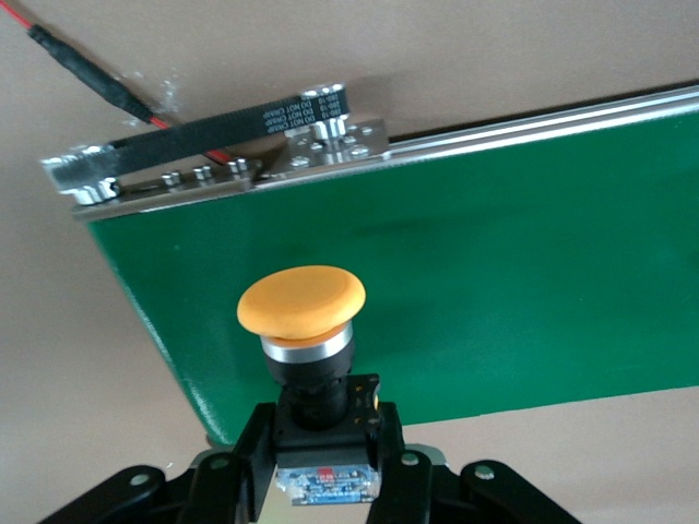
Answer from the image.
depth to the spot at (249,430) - 0.14 m
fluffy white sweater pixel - not found
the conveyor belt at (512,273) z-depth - 0.18 m
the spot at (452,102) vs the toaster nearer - no toaster visible
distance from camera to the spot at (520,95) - 0.21 m
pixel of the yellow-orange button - (300,306)
